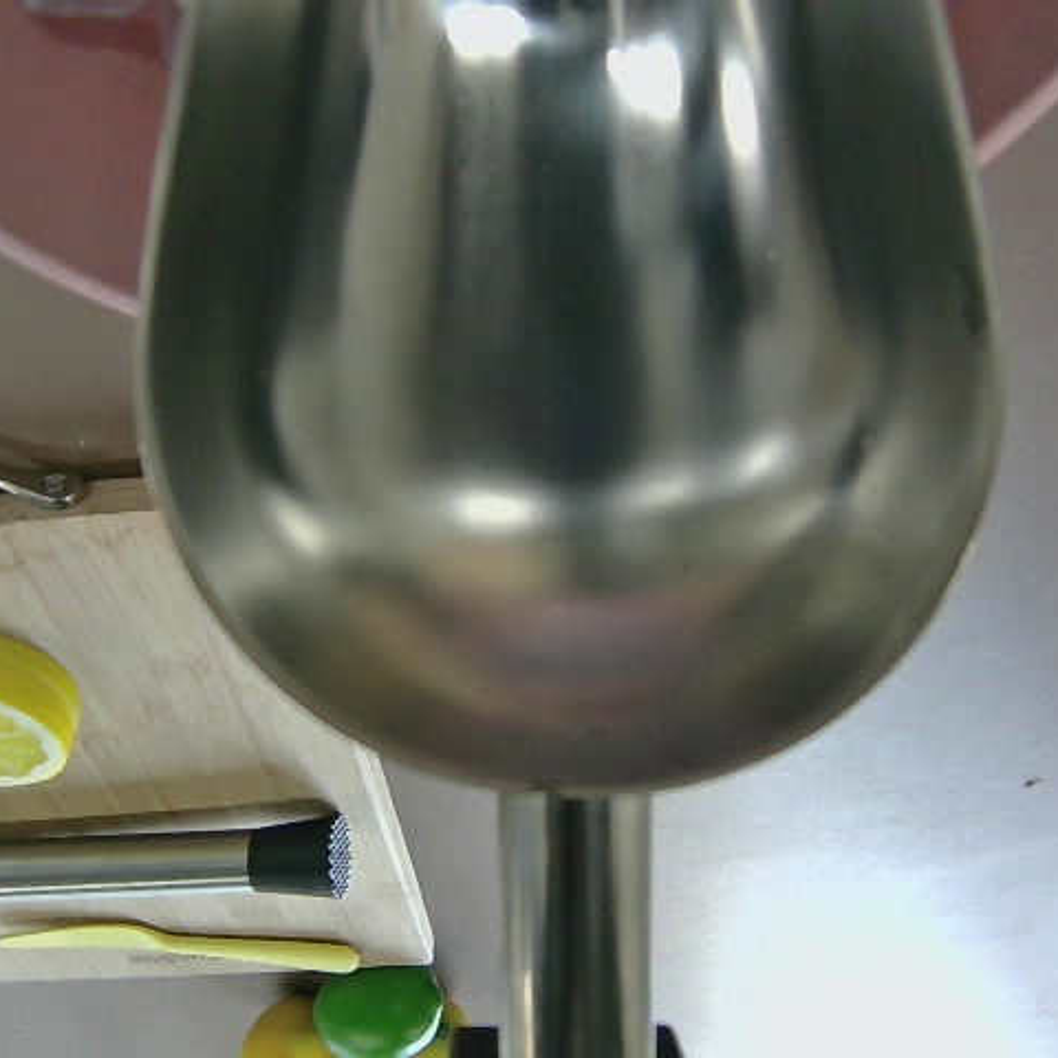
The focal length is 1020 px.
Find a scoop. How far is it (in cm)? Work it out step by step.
Position in the image: (571, 402)
Edges: (173, 529), (973, 529)
Apparent span = 973 - 173 = 800 px
Actual span ≈ 9.6 cm
Distance from the camera = focal length * actual span / apparent span = 1020 * 9.6 / 800 = 12.2 cm
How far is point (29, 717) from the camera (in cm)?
33.2
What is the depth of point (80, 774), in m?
0.40
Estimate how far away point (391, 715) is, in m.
0.11
